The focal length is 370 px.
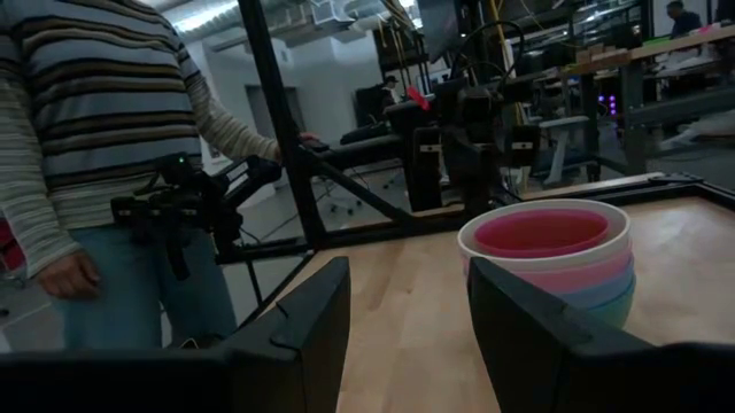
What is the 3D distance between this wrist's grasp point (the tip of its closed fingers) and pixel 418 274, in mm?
498

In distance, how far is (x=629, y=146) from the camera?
197.6cm

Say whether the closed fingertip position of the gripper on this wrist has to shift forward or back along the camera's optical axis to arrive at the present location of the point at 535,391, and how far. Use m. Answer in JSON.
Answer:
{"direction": "back", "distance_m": 0.042}

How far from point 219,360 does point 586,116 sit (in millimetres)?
2671

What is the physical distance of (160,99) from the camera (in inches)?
31.66

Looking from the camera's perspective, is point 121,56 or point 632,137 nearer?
point 121,56

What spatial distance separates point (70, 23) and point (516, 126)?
0.825 metres

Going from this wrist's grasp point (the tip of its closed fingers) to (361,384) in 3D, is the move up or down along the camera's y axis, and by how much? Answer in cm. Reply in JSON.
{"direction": "down", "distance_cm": 16.2}

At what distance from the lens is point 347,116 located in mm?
5332

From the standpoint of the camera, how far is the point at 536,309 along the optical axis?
7.0 cm

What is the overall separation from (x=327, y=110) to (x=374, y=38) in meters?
1.185

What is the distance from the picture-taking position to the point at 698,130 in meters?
2.128

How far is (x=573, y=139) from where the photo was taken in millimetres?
2294

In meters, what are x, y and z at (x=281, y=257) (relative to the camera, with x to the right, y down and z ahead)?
(-0.204, 0.116, 0.859)

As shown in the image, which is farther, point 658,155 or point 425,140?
point 658,155

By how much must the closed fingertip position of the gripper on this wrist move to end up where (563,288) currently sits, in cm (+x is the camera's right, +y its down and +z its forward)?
(14.2, 4.6, 18.3)

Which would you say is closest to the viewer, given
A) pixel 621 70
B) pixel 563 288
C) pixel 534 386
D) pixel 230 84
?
pixel 534 386

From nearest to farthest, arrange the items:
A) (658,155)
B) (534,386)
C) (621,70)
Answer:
(534,386) < (621,70) < (658,155)

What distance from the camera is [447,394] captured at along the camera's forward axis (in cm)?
34.1

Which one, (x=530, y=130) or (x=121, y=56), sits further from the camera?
(x=121, y=56)

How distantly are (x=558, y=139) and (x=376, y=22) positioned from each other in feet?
12.676

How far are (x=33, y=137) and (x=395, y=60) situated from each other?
5028mm

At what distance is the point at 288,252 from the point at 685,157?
2698mm

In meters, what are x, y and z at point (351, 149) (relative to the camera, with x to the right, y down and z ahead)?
(-0.049, -0.157, 1.013)

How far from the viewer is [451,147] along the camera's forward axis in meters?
0.577

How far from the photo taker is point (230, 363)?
0.039 meters

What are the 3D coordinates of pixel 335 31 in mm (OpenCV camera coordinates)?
(-477, -2446, 5148)
